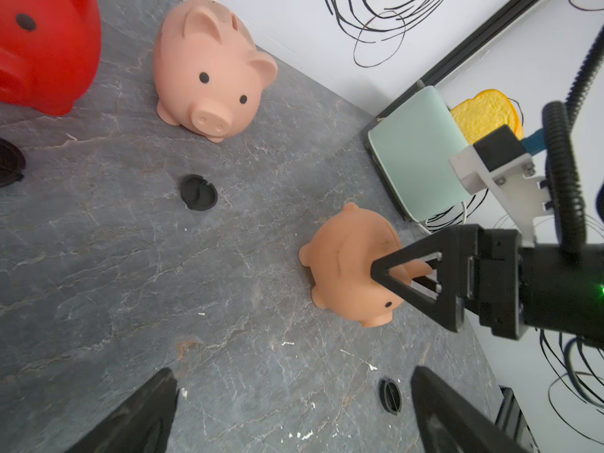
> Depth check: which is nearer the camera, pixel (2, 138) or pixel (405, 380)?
Pixel (2, 138).
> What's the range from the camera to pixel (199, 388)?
18.4 cm.
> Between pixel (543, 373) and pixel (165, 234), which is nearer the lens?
Pixel (165, 234).
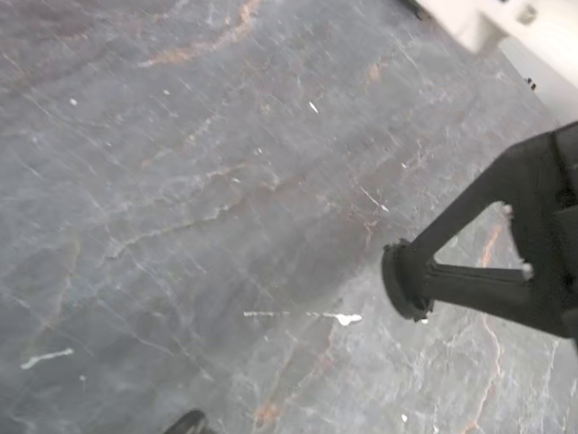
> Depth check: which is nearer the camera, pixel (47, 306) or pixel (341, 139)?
Pixel (47, 306).
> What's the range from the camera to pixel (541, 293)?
14.5 cm.
